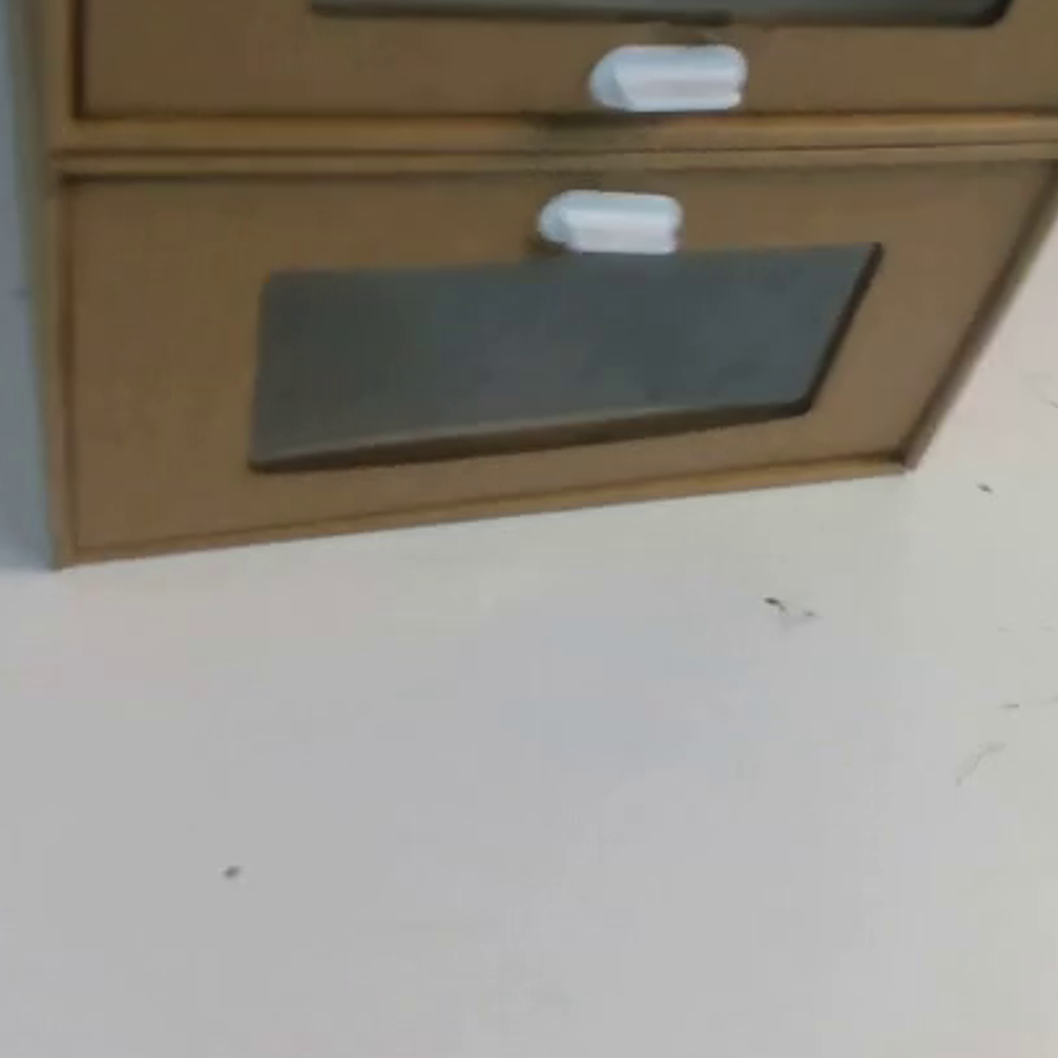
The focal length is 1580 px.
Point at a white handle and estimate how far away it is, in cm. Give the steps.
Pixel: (635, 79)
Edges: (591, 82), (744, 77)
Span in the image = sqrt((744 - 591)**2 + (82 - 77)**2) = 153 px
Real span ~ 3.3 cm
Distance = focal length * real span / span in the image = 1580 * 3.3 / 153 = 34.1 cm
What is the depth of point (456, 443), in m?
0.406
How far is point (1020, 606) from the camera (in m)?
0.444
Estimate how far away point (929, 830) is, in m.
0.389
